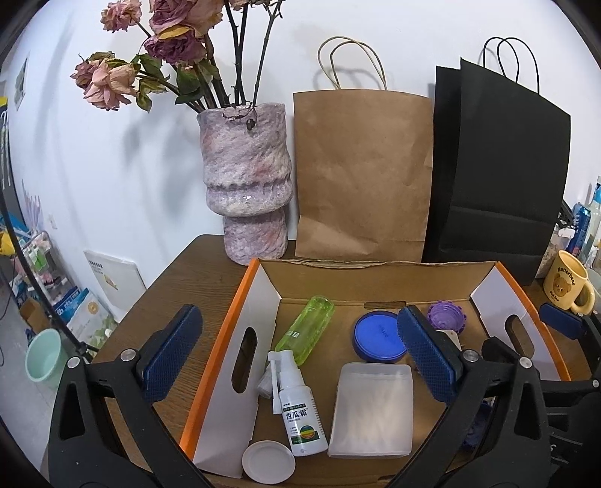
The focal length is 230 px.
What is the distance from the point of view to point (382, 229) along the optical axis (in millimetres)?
319

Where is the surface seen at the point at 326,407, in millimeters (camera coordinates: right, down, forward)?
(25, 153, 166)

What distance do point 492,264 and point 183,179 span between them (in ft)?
1.839

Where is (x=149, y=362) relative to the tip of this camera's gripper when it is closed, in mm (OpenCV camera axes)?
(-49, 7, -74)

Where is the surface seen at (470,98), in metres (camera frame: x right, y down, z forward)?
(0.206, -0.166, 0.181)

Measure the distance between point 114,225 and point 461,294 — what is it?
856 mm

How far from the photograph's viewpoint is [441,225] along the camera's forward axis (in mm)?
270

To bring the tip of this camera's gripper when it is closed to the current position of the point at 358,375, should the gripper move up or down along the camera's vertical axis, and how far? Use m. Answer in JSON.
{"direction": "down", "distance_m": 0.075}

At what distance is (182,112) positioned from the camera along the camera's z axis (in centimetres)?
35.8

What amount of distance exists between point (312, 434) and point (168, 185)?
505 mm

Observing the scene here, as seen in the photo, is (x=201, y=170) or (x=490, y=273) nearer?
(x=490, y=273)

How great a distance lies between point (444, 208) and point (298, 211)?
0.755 feet

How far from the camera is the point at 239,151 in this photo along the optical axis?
255 millimetres

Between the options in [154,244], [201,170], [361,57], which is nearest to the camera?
[361,57]

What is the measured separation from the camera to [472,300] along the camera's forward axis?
25.6cm

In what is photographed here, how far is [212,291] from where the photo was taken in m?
0.308

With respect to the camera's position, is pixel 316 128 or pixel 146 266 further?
pixel 146 266

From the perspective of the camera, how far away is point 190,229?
487 mm

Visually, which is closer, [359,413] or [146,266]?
[359,413]

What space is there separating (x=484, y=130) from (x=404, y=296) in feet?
0.787

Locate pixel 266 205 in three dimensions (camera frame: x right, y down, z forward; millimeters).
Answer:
(-42, -42, 295)

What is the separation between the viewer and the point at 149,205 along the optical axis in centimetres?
48.0

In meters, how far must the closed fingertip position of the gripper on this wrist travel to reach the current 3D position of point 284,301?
0.159

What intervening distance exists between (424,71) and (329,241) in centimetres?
32.0

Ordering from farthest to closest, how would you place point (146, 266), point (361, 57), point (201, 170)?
point (146, 266) > point (201, 170) > point (361, 57)

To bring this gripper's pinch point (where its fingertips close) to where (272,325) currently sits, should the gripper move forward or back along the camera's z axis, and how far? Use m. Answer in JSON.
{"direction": "forward", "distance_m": 0.113}

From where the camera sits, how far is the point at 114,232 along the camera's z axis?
565 millimetres
